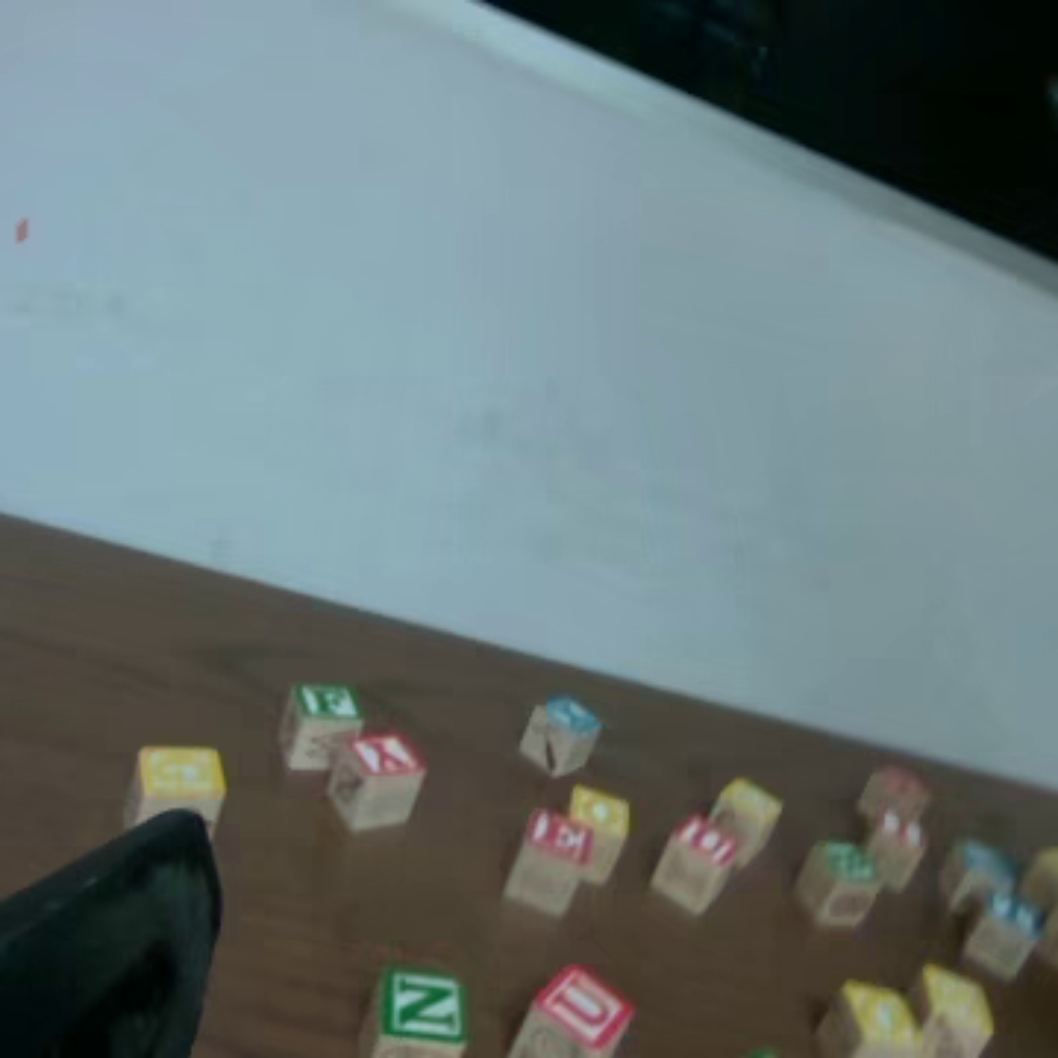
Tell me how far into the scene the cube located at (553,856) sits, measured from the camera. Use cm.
42.3

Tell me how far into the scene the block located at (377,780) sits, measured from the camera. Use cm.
42.7

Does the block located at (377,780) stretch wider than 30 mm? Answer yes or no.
Yes.

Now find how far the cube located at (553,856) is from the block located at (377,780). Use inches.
3.4

